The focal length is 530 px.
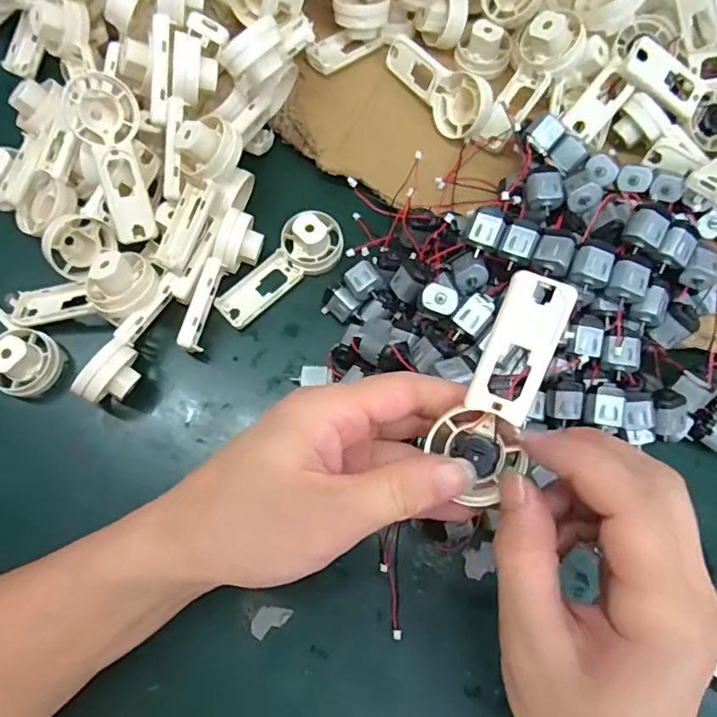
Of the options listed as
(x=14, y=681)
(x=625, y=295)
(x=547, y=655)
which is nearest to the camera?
(x=547, y=655)

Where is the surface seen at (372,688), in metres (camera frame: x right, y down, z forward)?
(0.008, 0.178, 0.286)

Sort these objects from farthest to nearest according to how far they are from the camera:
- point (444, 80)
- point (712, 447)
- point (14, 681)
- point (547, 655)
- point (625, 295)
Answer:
1. point (444, 80)
2. point (712, 447)
3. point (625, 295)
4. point (14, 681)
5. point (547, 655)

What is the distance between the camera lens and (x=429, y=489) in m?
0.20

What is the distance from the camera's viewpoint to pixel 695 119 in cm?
34.9

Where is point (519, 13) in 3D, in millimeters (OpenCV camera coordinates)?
(111, -237, 365)

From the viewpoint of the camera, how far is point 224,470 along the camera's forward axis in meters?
0.20

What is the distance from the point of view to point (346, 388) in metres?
0.21

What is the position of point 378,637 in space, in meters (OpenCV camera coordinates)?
(0.011, 0.153, 0.291)

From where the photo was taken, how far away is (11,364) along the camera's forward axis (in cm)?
30.5

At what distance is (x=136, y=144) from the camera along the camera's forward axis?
0.32 meters

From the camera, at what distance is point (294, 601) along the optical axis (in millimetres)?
296

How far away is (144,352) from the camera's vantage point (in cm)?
34.2

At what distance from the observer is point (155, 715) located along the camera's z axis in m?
0.28

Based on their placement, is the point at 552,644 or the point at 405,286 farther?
the point at 405,286

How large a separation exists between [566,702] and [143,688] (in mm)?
217

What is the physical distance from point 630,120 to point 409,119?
0.15 meters

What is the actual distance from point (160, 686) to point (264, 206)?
29.3 centimetres

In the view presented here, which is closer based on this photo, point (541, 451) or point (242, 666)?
point (541, 451)

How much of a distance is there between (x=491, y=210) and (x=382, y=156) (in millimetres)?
111

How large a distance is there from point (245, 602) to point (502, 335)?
0.676ft

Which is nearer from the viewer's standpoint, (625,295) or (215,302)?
(625,295)

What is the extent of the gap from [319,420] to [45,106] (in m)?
0.29
